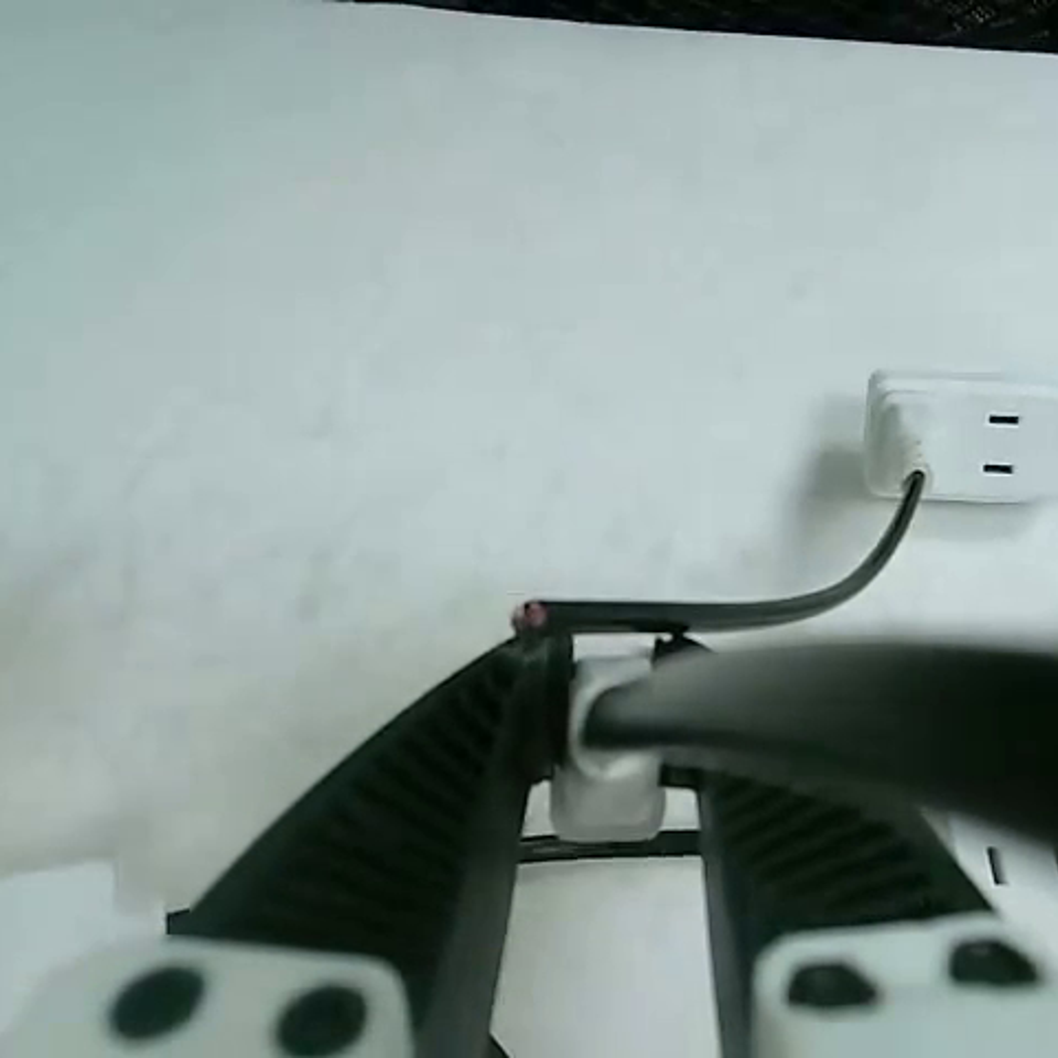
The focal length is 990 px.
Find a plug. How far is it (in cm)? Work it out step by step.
Location: (992, 439)
Edges: (969, 501), (976, 376)
Size in pixels = sqrt((976 - 969)^2 + (501 - 376)^2) = 125 px
Real size: about 3.2 cm
Depth = focal length * real size / size in pixels = 990 * 3.2 / 125 = 25.3 cm
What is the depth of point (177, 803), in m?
0.238
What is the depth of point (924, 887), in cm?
8.7
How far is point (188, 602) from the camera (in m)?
0.270
